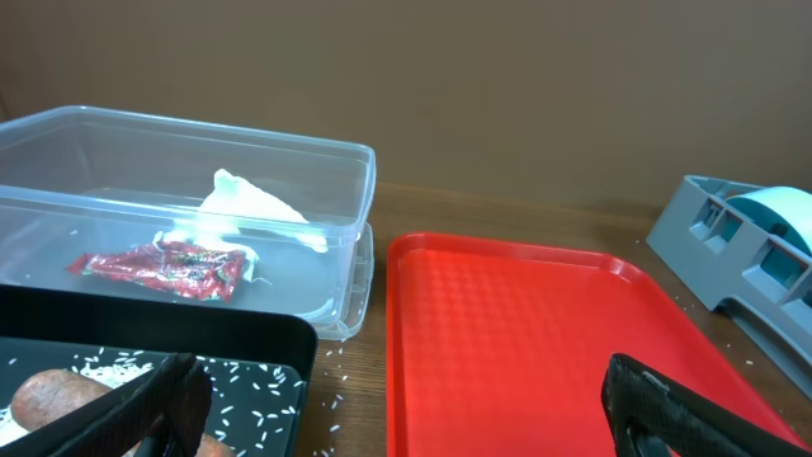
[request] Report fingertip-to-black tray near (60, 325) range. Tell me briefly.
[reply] approx 30.9 cm
